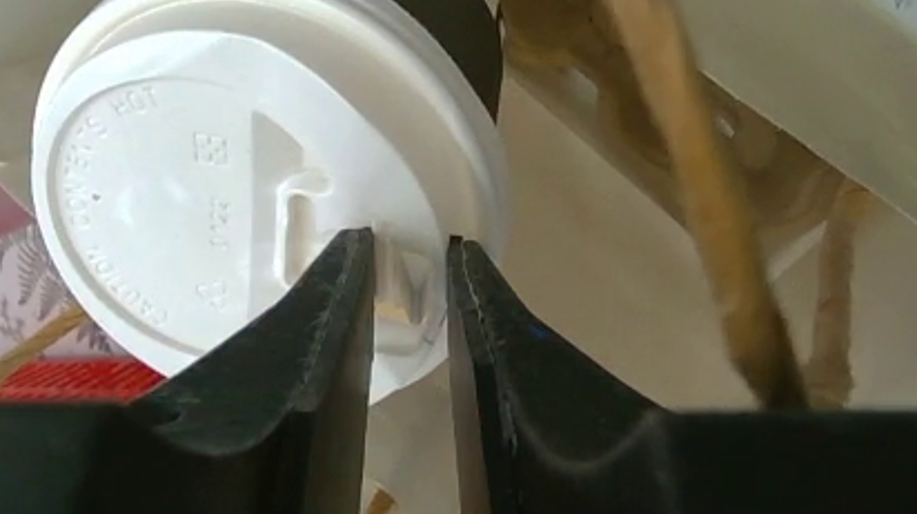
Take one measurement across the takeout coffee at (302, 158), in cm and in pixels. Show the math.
Real size ≈ 8.3 cm
Edges: (33, 165), (501, 153)
Apparent size = sqrt((501 - 33)^2 + (165 - 153)^2) = 468 px
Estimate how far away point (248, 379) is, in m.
0.08
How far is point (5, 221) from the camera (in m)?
0.42
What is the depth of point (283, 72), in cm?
13.5
